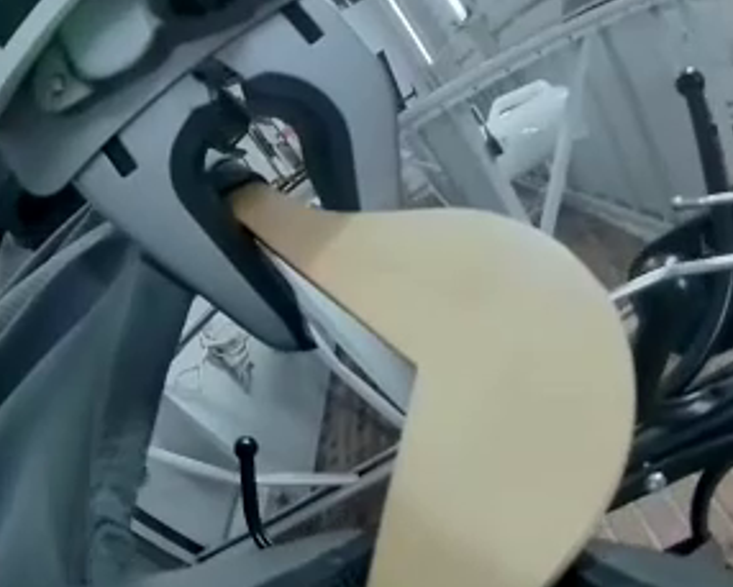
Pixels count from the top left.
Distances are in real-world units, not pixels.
Please estimate how far pixel (x=352, y=196) lies from pixel (x=383, y=144). Answer: 0.020 meters.
Depth reading at pixel (x=170, y=529)? Answer: 1.047 meters.
i need the depth for pixel (x=319, y=1) Answer: 0.119 meters.
I'm wondering how far pixel (x=170, y=529) is from pixel (x=119, y=211). Answer: 1.297 meters.
Estimate how far pixel (x=319, y=1) lies from pixel (x=211, y=29) in the physical scene. Answer: 0.036 meters.
What's the depth of pixel (x=119, y=211) in this frame? Answer: 0.119 meters.
